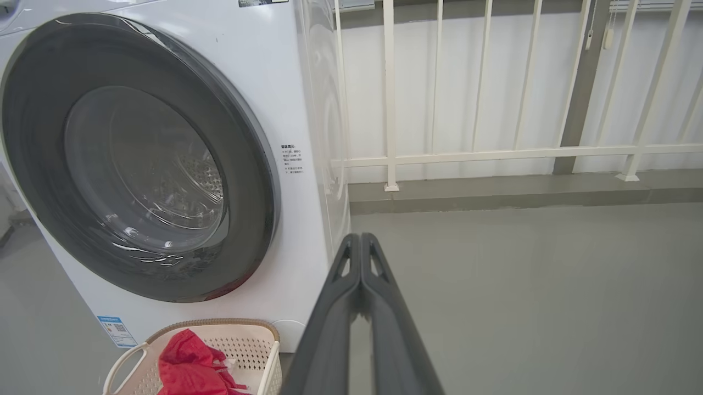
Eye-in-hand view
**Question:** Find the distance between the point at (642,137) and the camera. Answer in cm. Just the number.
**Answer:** 111.8

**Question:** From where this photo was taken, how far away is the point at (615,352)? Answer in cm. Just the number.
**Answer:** 53.9

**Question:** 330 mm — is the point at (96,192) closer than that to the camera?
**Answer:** no

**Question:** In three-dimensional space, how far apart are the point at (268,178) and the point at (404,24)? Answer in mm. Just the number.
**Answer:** 1074

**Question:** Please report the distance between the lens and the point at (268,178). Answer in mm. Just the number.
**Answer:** 394

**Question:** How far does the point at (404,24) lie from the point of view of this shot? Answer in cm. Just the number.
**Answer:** 109.6

